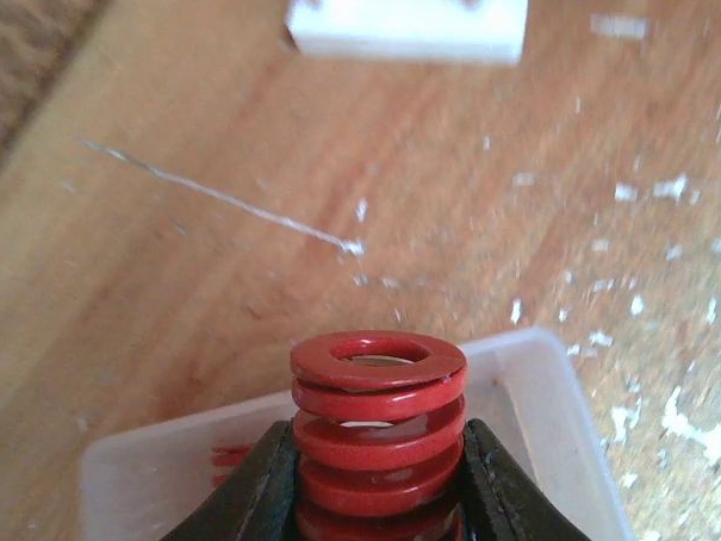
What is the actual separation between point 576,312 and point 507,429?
0.057 metres

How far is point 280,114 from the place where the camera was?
9.77 inches

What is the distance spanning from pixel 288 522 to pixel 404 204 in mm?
165

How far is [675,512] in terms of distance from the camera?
0.166m

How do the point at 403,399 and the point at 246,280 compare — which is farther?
the point at 246,280

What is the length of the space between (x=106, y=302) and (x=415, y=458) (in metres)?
0.210

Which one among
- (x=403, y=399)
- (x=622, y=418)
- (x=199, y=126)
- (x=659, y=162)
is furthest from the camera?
(x=199, y=126)

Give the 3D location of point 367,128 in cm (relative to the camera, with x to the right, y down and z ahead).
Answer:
(0.4, -7.2, 23.6)

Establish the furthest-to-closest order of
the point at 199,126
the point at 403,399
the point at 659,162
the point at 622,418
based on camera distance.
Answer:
the point at 199,126 > the point at 659,162 > the point at 622,418 > the point at 403,399

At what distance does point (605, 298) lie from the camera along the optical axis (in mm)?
192

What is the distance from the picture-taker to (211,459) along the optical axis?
20.2 cm

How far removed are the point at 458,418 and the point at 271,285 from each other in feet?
0.502

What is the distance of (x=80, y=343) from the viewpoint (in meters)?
0.230

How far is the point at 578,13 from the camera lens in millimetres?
234

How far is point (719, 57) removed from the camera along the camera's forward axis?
214mm

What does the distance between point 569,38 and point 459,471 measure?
0.233 meters

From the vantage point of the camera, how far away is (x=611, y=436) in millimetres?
177

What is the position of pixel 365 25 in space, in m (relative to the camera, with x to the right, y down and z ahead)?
(0.003, -0.124, 0.237)

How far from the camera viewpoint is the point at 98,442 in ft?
0.703

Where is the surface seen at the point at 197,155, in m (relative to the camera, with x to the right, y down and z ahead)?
(-0.087, -0.061, 0.250)

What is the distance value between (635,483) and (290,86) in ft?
0.802

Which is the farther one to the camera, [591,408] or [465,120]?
[465,120]

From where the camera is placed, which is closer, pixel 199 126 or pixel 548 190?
pixel 548 190
